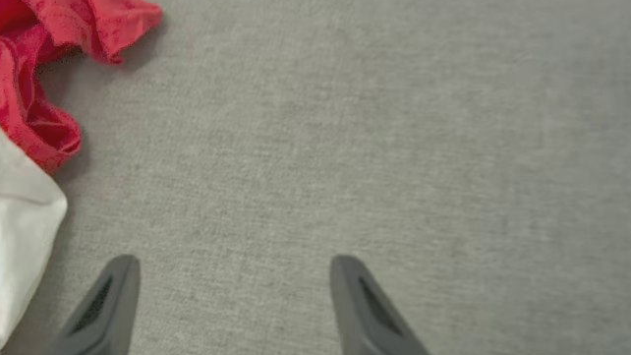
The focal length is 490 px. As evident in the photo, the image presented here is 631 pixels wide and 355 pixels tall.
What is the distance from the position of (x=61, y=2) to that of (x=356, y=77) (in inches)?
5.70

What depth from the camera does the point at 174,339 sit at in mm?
178

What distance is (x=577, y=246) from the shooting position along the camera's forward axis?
7.70 inches

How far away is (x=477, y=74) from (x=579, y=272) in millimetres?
99

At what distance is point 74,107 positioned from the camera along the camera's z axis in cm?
24.2

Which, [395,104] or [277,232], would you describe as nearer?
[277,232]

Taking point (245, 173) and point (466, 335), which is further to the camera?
point (245, 173)

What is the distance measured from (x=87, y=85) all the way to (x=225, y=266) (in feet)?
0.444

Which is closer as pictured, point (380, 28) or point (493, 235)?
point (493, 235)

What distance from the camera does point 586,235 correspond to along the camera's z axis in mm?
198

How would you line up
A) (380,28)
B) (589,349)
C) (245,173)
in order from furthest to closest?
1. (380,28)
2. (245,173)
3. (589,349)

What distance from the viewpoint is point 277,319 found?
181 mm

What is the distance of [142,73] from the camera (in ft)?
0.828

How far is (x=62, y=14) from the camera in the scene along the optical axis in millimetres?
218

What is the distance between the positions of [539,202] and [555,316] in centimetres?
4.6

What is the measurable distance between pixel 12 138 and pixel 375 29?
182 millimetres

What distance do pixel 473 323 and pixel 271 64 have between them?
15.2 cm

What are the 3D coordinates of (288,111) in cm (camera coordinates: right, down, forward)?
(-1.3, -3.1, 23.3)

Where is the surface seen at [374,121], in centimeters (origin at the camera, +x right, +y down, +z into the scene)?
(2.5, -2.4, 22.8)

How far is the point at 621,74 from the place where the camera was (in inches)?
9.48

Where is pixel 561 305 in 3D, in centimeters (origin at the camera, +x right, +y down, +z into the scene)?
(8.8, 4.6, 18.4)

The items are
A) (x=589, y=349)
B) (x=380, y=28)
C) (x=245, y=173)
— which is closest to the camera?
(x=589, y=349)

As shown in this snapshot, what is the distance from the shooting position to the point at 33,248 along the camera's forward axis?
18.3cm
